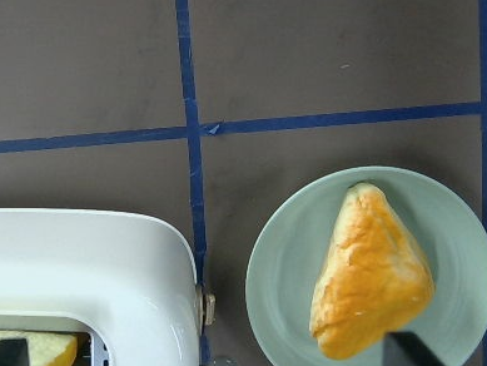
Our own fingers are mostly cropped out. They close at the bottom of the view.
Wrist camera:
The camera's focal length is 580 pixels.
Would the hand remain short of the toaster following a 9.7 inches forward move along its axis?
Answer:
No.
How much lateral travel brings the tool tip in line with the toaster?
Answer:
Left by 1.7 inches.
